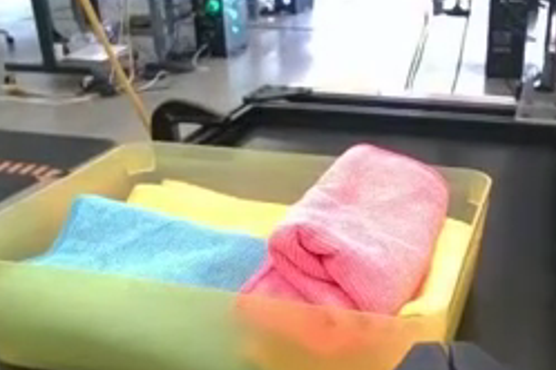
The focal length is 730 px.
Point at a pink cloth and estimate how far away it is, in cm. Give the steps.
Location: (358, 232)
Endpoints: (291, 207), (423, 273)
Span in pixels = √((423 − 291)² + (273 − 207)²) = 148 px
Real span ≈ 7.3 cm
Depth = focal length × real span / span in pixels = 730 × 7.3 / 148 = 36.0 cm
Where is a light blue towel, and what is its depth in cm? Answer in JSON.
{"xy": [123, 239], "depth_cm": 40.0}
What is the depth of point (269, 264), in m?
0.34
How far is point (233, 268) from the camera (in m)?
0.38
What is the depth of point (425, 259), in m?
0.37
